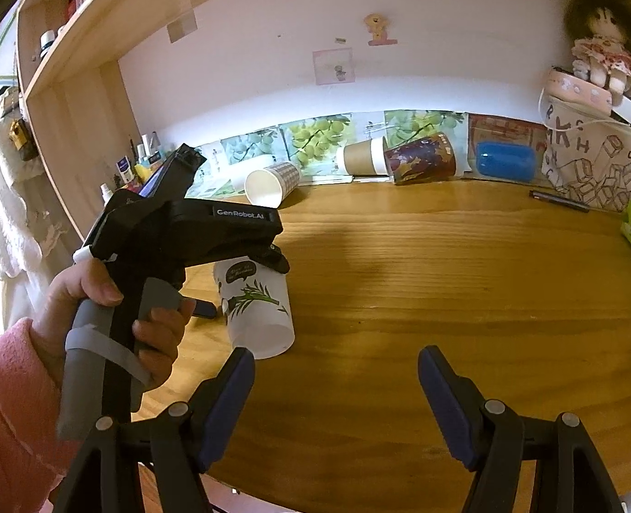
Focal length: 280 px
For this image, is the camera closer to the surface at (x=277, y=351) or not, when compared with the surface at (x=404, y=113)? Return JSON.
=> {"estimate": true}
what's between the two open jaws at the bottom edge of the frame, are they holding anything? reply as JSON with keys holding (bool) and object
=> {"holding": false, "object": null}
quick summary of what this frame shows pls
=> A person's hand works a black and grey handheld gripper at a white cup with a leaf print on a wooden table, with more cups lying along the wall behind and another gripper's open jaws in the foreground.
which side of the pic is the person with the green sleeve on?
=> They're on the left, but the sleeve is pink, not green.
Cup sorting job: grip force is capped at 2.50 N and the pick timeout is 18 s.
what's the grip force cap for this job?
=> 2.50 N
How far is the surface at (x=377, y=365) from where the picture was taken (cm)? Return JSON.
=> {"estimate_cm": 20.9}
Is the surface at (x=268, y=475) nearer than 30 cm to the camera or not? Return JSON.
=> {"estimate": true}
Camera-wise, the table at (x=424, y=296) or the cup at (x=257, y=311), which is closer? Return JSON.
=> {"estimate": "cup"}
